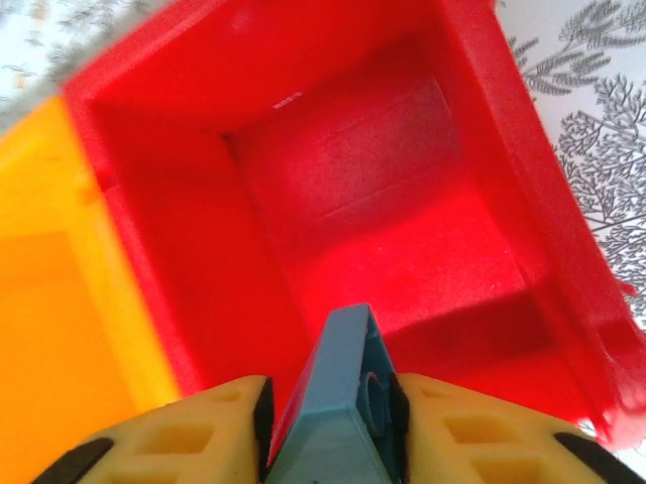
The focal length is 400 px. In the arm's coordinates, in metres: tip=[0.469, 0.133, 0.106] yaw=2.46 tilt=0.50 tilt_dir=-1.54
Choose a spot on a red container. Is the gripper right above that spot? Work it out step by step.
Red container: pixel (301, 158)
Where the gripper would land: (330, 391)
Offset right in the image: about -0.041 m
Offset up in the image: about 0.067 m
Image right, in the arm's axes = (cos(yaw), sin(yaw)) = (cos(2.46), sin(2.46)) = (-0.777, 0.630)
Image up, in the arm's axes = (-sin(yaw), cos(yaw)) = (-0.630, -0.777)
Move = offset right * image right + offset up * image up = -0.041 * (-0.777, 0.630) + 0.067 * (-0.630, -0.777) = (-0.010, -0.078) m
Target = tip + move = (0.469, 0.133) + (-0.010, -0.078) = (0.459, 0.055) m
Distance to move = sqrt((-0.010)^2 + (-0.078)^2) = 0.079 m
Lined up (within 0.02 m)? 0.079 >= 0.02, so no
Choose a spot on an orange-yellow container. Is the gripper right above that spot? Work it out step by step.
Orange-yellow container: pixel (84, 367)
Where the gripper would land: (330, 391)
Offset right in the image: about -0.160 m
Offset up in the image: about -0.037 m (measured in the arm's xy plane; from this camera angle, the point appears above the landing spot)
Image right, in the arm's axes = (cos(yaw), sin(yaw)) = (cos(2.46), sin(2.46)) = (-0.777, 0.630)
Image up, in the arm's axes = (-sin(yaw), cos(yaw)) = (-0.630, -0.777)
Move = offset right * image right + offset up * image up = -0.160 * (-0.777, 0.630) + (-0.037) * (-0.630, -0.777) = (0.148, -0.072) m
Target = tip + move = (0.469, 0.133) + (0.148, -0.072) = (0.617, 0.061) m
Distance to move = sqrt(0.148^2 + (-0.072)^2) = 0.165 m
Lined up (within 0.02 m)? 0.165 >= 0.02, so no
